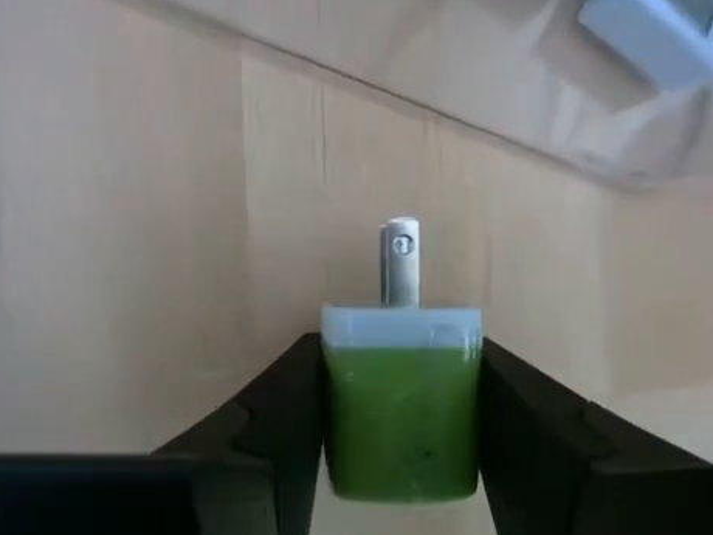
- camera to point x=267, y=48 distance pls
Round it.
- approximately 4 inches
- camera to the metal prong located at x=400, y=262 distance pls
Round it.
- approximately 4 inches
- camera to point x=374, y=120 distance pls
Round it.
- approximately 5 inches
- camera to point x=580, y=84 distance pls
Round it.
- approximately 5 inches
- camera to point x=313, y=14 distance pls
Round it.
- approximately 5 inches
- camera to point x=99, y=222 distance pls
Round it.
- approximately 4 inches
